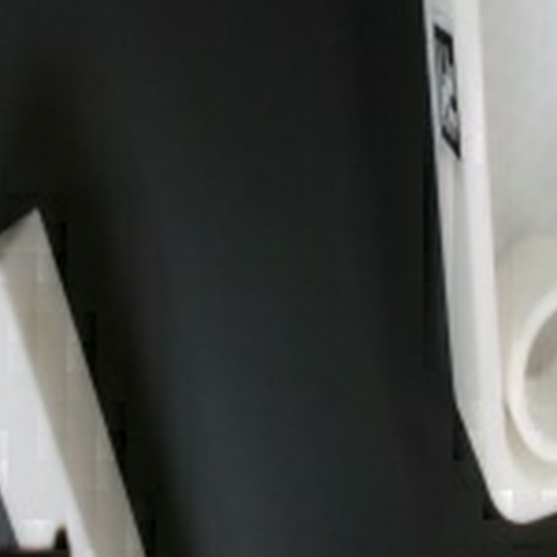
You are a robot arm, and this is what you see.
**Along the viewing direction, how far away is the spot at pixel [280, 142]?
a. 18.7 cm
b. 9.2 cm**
a

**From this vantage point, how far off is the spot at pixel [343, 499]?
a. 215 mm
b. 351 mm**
a

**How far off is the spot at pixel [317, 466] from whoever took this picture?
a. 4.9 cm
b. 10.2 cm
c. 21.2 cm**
c

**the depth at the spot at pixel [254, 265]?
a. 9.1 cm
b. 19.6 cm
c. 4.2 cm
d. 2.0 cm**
b

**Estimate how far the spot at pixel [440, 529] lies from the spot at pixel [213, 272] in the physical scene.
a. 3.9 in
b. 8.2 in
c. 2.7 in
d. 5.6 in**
a

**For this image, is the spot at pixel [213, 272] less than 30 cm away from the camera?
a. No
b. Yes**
b

